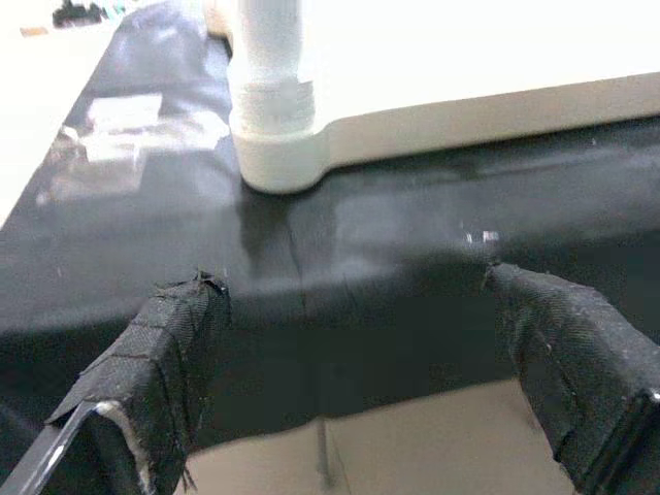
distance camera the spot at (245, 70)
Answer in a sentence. The distance from the camera to the spot at (245, 70) is 228 millimeters.
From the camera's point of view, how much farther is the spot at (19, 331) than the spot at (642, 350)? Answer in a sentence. The difference in camera distance, the spot at (19, 331) minus the spot at (642, 350), is 130 millimeters.
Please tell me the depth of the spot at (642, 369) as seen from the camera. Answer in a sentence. Relative to the camera, the spot at (642, 369) sits at a depth of 61 millimeters.
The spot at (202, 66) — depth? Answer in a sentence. The spot at (202, 66) lies at roughly 443 millimeters from the camera.
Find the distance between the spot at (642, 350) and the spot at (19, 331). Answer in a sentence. The distance from the spot at (642, 350) to the spot at (19, 331) is 234 millimeters.
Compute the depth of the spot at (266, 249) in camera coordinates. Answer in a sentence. The distance between the lens and the spot at (266, 249) is 229 millimeters.
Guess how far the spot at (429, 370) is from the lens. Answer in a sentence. The distance from the camera to the spot at (429, 370) is 237 millimeters.
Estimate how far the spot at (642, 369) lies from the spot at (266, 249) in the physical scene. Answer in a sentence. In the real scene, the spot at (266, 249) and the spot at (642, 369) are separated by 187 millimeters, point to point.
